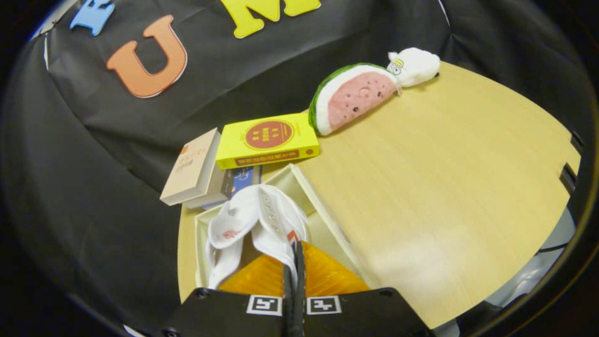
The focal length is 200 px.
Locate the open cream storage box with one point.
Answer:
[311, 199]

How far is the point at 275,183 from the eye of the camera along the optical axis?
0.286 metres

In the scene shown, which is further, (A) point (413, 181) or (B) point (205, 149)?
(B) point (205, 149)

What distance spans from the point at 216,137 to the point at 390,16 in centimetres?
91.7

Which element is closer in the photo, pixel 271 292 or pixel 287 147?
pixel 271 292

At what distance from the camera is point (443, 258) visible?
0.231 meters

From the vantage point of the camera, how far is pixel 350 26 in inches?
22.83

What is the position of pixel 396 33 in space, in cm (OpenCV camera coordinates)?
(43.8, -67.7, 62.2)

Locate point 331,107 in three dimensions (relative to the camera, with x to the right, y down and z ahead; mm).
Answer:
(83, -177, 493)

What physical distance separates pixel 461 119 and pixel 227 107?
0.767 metres

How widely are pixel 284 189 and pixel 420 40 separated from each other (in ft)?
3.361

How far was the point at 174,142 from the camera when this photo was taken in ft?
2.325

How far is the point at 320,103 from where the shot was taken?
1.635ft

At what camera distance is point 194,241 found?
491 mm

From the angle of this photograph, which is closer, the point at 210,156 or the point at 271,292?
the point at 271,292

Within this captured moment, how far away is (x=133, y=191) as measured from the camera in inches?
26.03

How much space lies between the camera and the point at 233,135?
1.787 ft

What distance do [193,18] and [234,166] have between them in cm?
61.3
